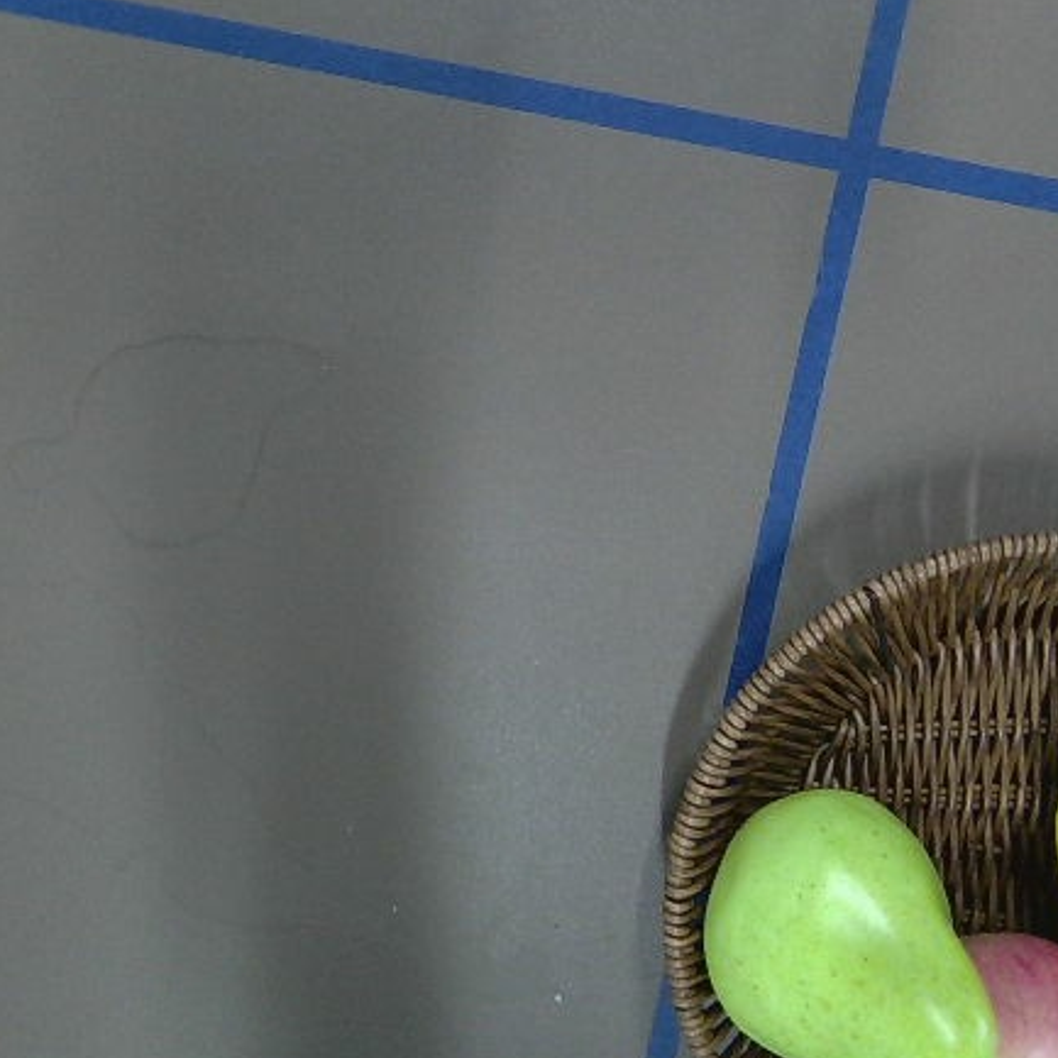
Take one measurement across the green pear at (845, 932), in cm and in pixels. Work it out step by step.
Real size ≈ 7.1 cm
Edges: (704, 932), (954, 932)
Apparent size = 954 - 704 = 250 px
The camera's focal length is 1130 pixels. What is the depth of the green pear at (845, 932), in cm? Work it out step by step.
Depth = focal length * real size / apparent size = 1130 * 7.1 / 250 = 32.1 cm
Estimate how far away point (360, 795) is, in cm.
38.0
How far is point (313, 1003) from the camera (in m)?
0.389
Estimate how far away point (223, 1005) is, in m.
0.390
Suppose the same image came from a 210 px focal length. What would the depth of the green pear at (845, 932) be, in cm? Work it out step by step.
Depth = focal length * real size / apparent size = 210 * 7.1 / 250 = 6.0 cm
